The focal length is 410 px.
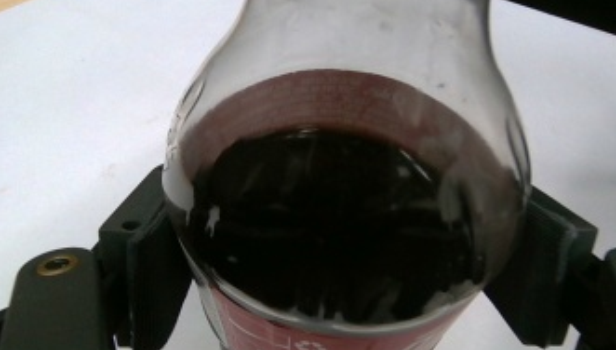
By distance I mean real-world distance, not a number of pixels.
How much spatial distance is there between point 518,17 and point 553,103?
0.123m

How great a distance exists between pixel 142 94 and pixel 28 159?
84mm

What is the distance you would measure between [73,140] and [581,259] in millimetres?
271

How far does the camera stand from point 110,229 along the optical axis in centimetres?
7.4

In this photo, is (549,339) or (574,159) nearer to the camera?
(549,339)

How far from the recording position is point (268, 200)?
0.212 ft

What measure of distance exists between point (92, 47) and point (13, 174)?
5.12 inches

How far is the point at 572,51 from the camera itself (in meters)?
0.348

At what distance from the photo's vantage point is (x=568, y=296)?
3.05 inches

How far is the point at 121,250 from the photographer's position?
74 millimetres

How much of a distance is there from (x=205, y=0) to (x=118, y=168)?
0.671 feet

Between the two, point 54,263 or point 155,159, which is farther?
point 155,159

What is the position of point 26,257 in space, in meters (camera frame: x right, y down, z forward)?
(-0.144, 0.043, 0.202)

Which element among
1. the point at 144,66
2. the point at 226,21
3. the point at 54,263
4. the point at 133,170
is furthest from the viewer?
the point at 226,21

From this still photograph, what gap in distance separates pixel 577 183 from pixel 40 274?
11.17 inches

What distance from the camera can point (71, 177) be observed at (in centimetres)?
23.5

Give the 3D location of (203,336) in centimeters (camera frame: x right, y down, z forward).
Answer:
(-4.9, 7.5, 18.5)

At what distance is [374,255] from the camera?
63 mm

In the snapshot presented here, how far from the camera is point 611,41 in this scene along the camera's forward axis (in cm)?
35.9

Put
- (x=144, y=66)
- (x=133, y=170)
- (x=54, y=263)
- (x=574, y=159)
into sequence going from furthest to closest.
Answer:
(x=144, y=66) → (x=574, y=159) → (x=133, y=170) → (x=54, y=263)

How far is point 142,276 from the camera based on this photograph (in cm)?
7.3

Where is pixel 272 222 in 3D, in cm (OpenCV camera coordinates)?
(-0.6, 0.8, 6.4)

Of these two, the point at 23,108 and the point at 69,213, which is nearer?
the point at 69,213
